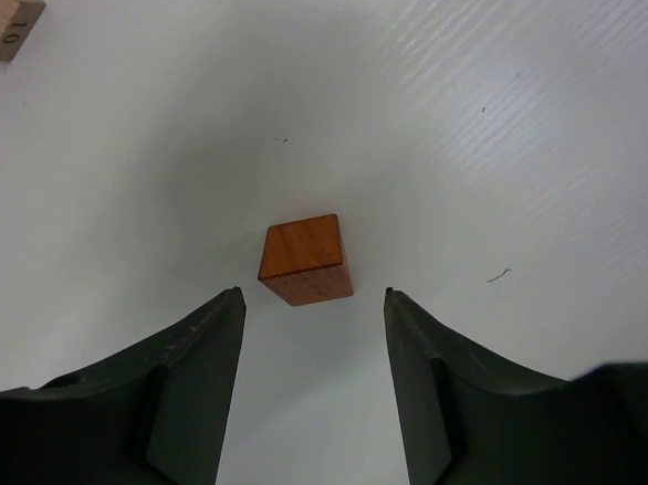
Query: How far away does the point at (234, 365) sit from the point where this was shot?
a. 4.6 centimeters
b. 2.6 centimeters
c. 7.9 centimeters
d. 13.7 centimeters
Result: d.
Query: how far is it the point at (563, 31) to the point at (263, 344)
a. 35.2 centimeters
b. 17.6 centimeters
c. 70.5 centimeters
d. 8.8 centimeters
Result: b.
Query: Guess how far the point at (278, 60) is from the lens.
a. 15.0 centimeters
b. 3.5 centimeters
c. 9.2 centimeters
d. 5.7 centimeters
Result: a.
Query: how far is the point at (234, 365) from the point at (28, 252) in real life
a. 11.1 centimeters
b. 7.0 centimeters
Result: a.
